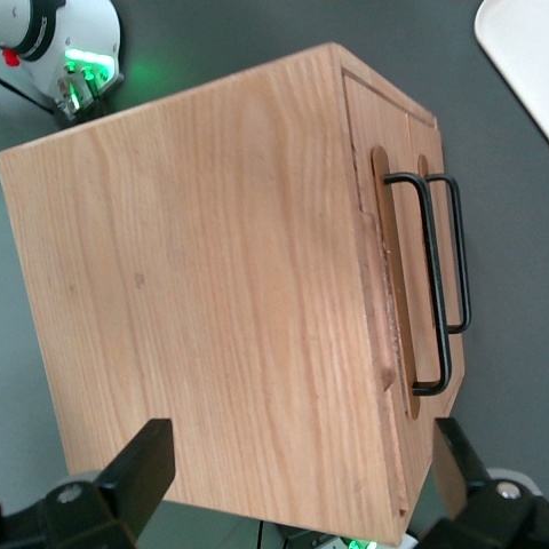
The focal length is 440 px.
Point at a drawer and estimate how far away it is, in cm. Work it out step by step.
Location: (213, 279)
Edges: (204, 86), (306, 526)
Apparent span = √((306 − 204)² + (526 − 86)²) = 452 px
Actual span ≈ 32.8 cm
Depth = focal length × actual span ÷ apparent span = 440 × 32.8 ÷ 452 = 31.9 cm
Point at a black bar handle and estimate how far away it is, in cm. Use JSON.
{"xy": [421, 388], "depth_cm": 33.2}
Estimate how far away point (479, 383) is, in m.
0.591
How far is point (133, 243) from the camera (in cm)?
35.9
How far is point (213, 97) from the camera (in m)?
0.300
